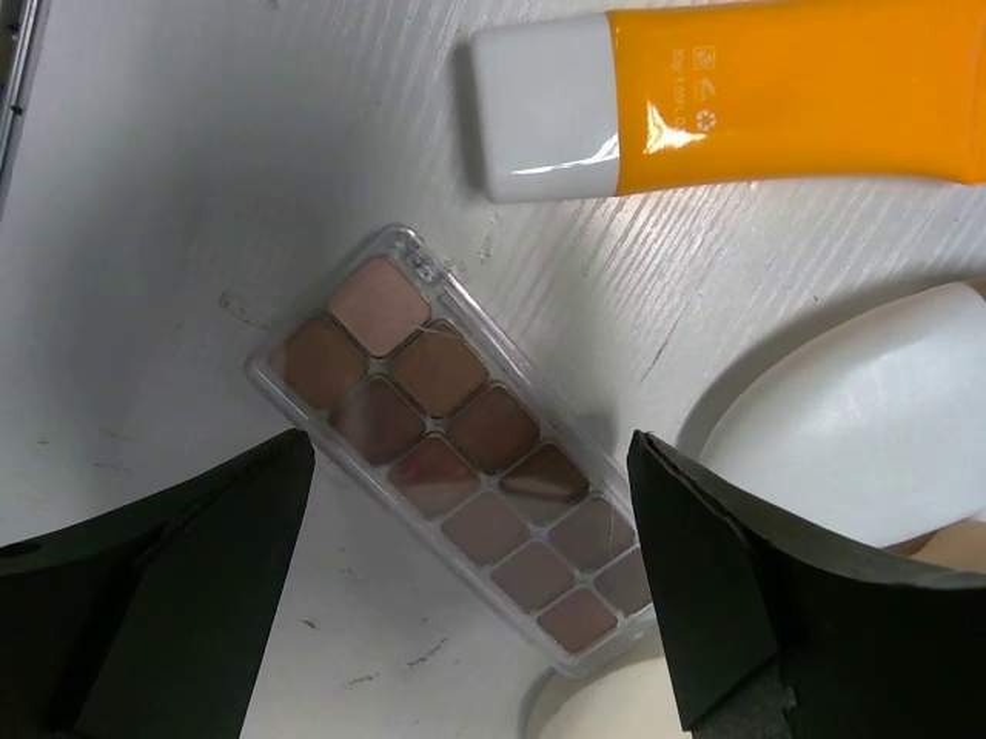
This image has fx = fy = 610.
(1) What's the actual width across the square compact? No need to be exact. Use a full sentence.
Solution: The true width of the square compact is 56 mm.
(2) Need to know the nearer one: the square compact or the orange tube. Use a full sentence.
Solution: Comparing the square compact and the orange tube, the smaller distance from the camera belongs to the orange tube.
